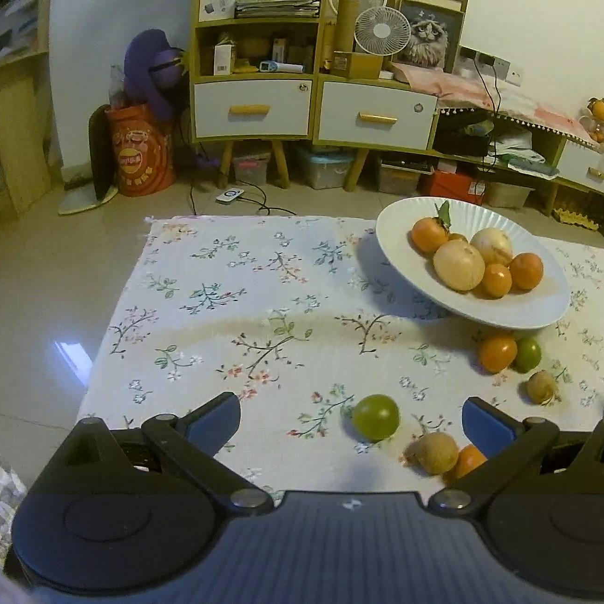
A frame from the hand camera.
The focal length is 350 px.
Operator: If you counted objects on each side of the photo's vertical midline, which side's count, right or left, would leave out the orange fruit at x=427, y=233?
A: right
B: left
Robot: B: left
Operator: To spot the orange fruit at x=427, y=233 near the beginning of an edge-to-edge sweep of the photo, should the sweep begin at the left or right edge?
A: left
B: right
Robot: B: right
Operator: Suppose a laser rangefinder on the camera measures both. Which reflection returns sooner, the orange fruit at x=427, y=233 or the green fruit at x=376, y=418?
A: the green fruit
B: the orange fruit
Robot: A: the green fruit
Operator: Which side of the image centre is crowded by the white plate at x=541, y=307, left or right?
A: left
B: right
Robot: B: right
